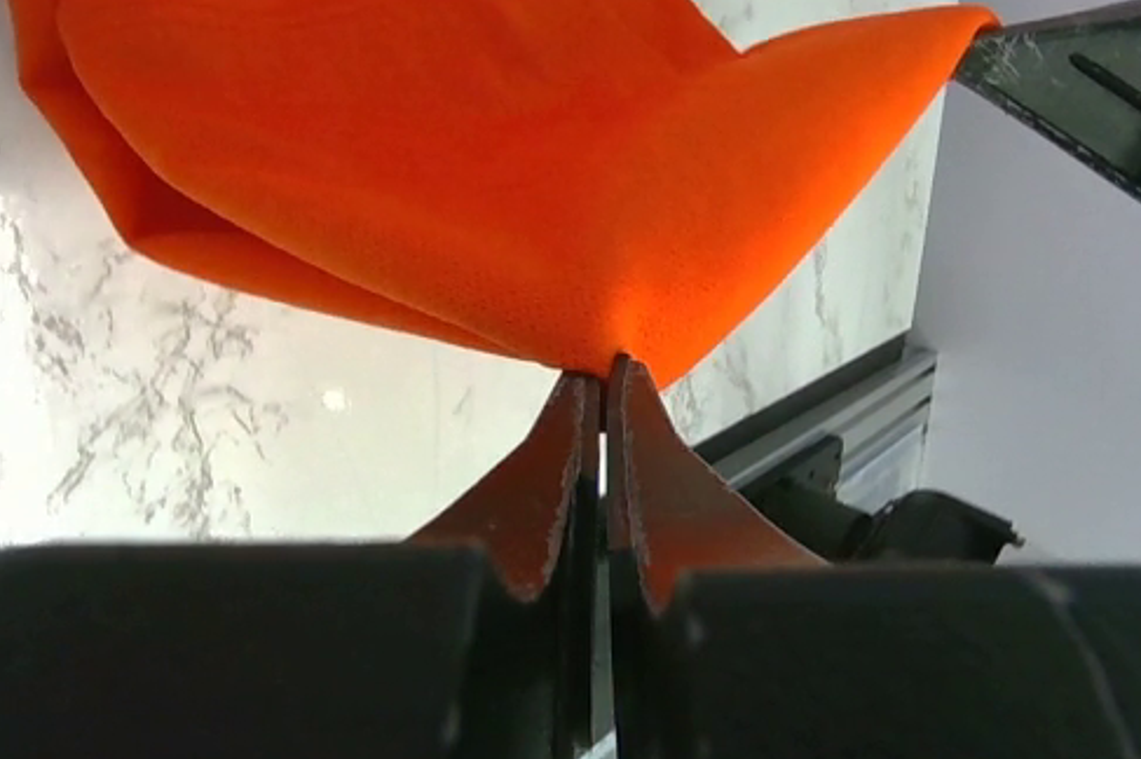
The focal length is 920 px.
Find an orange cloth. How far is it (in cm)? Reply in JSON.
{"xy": [357, 59], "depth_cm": 25.8}
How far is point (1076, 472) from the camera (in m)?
0.777
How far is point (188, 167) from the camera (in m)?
0.197
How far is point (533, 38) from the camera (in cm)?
30.3
